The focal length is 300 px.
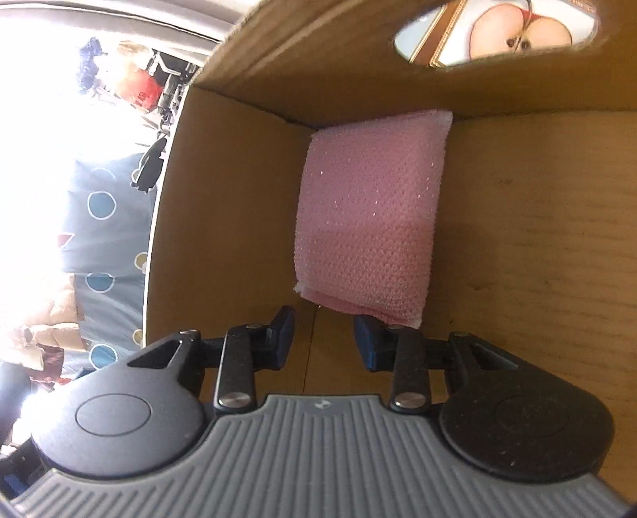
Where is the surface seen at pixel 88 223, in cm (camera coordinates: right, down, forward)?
(-164.5, -15.1, 160.2)

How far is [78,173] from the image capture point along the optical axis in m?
1.542

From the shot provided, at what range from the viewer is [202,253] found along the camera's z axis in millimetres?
167

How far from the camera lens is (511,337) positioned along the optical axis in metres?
0.141

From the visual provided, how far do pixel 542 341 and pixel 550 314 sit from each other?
0.016 m

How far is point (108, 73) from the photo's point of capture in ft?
5.016

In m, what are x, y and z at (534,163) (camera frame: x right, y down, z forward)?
(0.121, -0.047, 0.136)

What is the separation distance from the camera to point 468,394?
0.056m

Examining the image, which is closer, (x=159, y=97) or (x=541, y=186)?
(x=541, y=186)

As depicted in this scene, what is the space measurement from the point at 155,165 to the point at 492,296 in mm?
1819

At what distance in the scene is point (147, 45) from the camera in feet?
2.871

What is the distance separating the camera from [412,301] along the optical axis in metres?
0.155

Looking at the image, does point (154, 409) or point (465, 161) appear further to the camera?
point (465, 161)

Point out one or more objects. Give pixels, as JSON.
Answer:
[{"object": "cardboard box", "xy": [223, 223]}]

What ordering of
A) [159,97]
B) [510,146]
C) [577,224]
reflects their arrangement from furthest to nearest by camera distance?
[159,97] → [510,146] → [577,224]

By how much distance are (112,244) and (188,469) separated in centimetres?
224.0

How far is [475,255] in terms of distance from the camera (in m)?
0.164

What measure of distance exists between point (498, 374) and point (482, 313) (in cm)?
10.9
